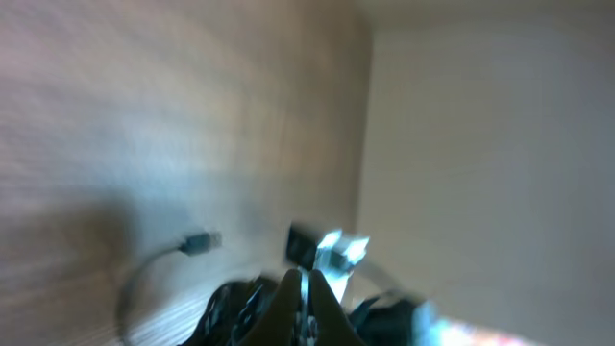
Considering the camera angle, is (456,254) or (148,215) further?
(456,254)

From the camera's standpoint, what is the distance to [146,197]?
278 mm

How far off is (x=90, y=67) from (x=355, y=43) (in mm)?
614

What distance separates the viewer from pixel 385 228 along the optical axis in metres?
0.877

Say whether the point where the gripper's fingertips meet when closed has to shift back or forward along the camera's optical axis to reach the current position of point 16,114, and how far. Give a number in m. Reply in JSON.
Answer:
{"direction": "forward", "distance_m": 0.095}

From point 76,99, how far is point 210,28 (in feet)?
0.521

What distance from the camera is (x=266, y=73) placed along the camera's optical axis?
42.2 centimetres

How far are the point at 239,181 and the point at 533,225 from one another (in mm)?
705

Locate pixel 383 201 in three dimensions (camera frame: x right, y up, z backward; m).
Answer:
(0.213, -0.077, -0.877)

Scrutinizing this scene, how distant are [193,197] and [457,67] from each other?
743mm

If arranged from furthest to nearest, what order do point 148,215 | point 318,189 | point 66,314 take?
point 318,189
point 148,215
point 66,314

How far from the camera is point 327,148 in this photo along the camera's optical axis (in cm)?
64.4

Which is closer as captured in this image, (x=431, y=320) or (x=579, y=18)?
(x=431, y=320)

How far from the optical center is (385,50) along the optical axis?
0.864m

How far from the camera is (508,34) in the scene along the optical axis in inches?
29.13

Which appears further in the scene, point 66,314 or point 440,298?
point 440,298

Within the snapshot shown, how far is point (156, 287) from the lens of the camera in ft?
0.975

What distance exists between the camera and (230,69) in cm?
35.7

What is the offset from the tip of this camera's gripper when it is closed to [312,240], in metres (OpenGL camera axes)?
(0.005, -0.022, -0.166)

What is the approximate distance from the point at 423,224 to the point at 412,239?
51mm

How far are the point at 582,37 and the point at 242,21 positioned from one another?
757 millimetres

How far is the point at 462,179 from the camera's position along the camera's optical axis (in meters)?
0.786

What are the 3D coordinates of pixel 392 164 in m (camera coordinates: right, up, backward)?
(0.233, 0.025, -0.863)

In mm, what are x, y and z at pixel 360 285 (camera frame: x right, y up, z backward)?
(155, -331, -918)

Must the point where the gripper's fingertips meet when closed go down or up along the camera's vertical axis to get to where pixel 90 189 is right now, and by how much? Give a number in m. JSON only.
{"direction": "up", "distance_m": 0.022}

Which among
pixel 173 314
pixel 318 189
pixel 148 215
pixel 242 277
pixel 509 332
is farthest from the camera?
pixel 509 332

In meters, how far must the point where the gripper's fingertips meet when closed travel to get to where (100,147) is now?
0.219
